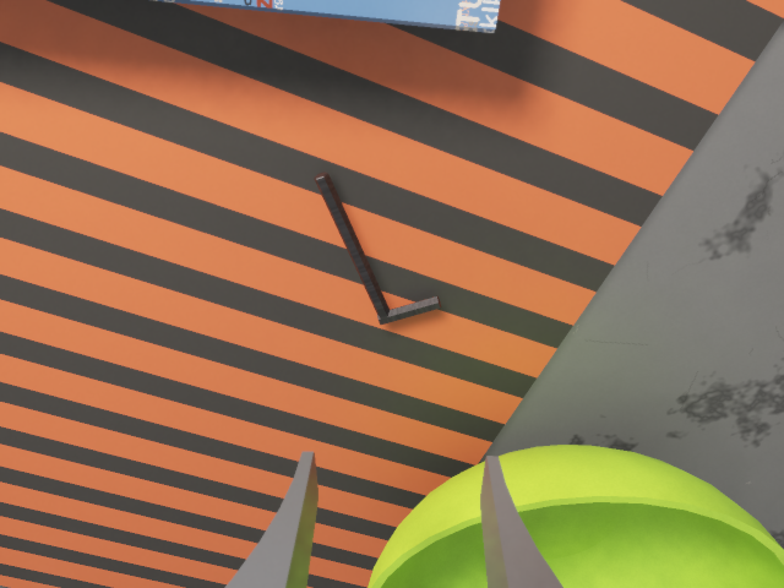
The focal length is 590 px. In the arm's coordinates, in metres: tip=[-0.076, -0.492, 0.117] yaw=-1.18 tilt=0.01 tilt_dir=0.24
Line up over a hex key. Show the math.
Hex key: at (363, 261)
Where the gripper would land: (403, 264)
Gap right in the image: about -0.013 m
Gap up in the image: about 0.003 m
Image right, in the arm's axes = (cos(yaw), sin(yaw)) = (cos(-1.18), sin(-1.18)) = (0.381, -0.925)
Image up, in the arm's axes = (-sin(yaw), cos(yaw)) = (0.925, 0.381)
Move = gap right * image right + gap up * image up = -0.013 * (0.381, -0.925) + 0.003 * (0.925, 0.381) = (-0.002, 0.013) m
New position = tip + move = (-0.076, -0.492) + (-0.002, 0.013) = (-0.078, -0.479) m
Length of the move = sqrt((-0.002)^2 + 0.013^2) = 0.013 m
Lined up before the move (within 0.02 m)? 0.013 < 0.02, so yes
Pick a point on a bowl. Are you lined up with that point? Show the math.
Bowl: at (591, 529)
Where the gripper would land: (403, 264)
Gap right in the image: about 0.088 m
Gap up in the image: about -0.135 m
Image right, in the arm's axes = (cos(yaw), sin(yaw)) = (cos(-1.18), sin(-1.18)) = (0.381, -0.925)
Image up, in the arm's axes = (-sin(yaw), cos(yaw)) = (0.925, 0.381)
Move = gap right * image right + gap up * image up = 0.088 * (0.381, -0.925) + (-0.135) * (0.925, 0.381) = (-0.091, -0.133) m
New position = tip + move = (-0.076, -0.492) + (-0.091, -0.133) = (-0.167, -0.625) m
Length of the move = sqrt((-0.091)^2 + (-0.133)^2) = 0.161 m
Lined up (within 0.02 m)? 0.161 >= 0.02, so no
